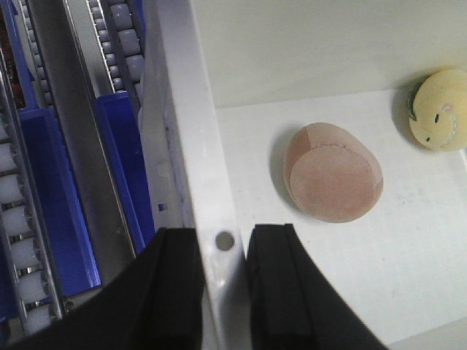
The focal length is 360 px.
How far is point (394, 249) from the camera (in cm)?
36.8
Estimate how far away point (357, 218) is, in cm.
33.2
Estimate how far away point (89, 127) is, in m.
0.403
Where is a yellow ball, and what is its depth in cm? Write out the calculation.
Position in the image: (438, 120)
Endpoints: (438, 72), (438, 149)
Size in pixels = 149 - 72 = 77 px
Real size ≈ 8.1 cm
Distance = focal length × real size / size in pixels = 360 × 8.1 / 77 = 37.9 cm
